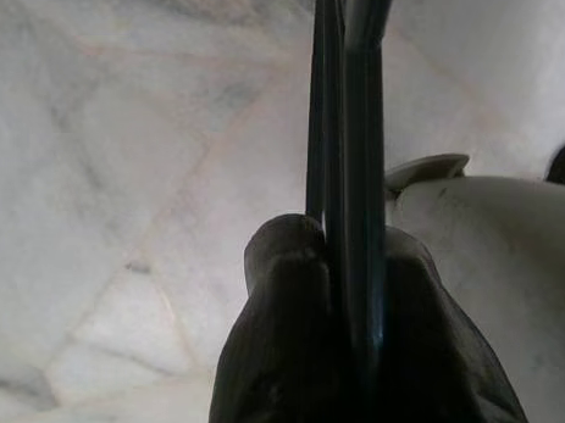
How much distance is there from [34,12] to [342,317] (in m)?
0.679

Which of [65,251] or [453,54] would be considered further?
[65,251]

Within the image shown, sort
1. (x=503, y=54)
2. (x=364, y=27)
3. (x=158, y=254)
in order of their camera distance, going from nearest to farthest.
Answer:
(x=364, y=27), (x=503, y=54), (x=158, y=254)

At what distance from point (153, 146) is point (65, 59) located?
0.508 feet

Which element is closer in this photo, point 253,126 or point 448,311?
point 448,311

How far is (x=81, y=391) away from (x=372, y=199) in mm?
755

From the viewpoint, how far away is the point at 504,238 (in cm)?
14.6

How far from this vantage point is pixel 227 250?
0.650 m

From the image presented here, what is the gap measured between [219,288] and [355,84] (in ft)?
2.025

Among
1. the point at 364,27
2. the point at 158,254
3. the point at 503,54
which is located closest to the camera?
the point at 364,27

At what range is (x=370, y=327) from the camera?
6.3 cm

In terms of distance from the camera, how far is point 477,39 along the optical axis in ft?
1.882

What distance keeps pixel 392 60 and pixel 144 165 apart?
0.335 meters

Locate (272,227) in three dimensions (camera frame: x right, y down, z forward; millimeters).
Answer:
(-2, 3, 93)

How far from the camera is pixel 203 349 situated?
2.238ft

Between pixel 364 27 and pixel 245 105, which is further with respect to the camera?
pixel 245 105

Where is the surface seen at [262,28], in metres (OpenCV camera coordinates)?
(-0.023, -0.220, 0.587)

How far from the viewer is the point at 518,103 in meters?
0.586

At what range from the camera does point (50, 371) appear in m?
0.706

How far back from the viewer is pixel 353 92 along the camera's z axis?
0.063m

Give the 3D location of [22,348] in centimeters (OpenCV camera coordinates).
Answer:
(-36.3, 19.1, 70.1)

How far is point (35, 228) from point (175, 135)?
23.1cm

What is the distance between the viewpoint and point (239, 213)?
2.094ft
